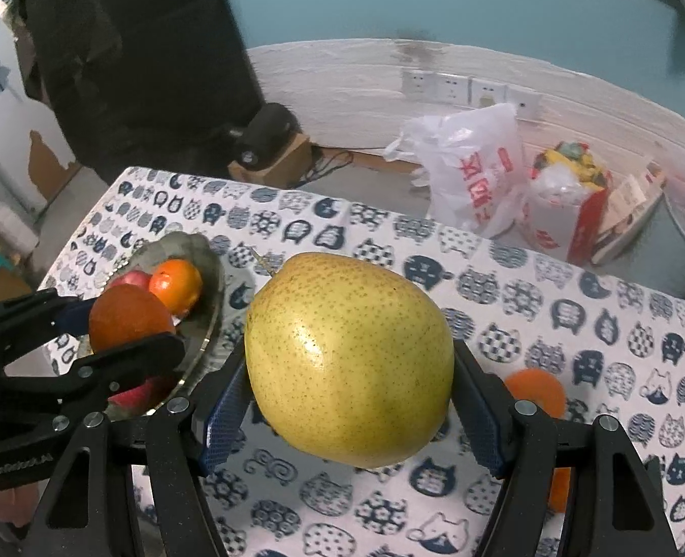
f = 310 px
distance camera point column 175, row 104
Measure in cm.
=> It's 65.7 cm away.
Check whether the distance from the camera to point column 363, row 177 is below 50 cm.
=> no
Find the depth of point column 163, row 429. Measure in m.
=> Roughly 0.065 m.
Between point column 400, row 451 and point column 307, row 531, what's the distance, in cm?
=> About 20.0 cm.
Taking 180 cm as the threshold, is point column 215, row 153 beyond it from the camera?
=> no
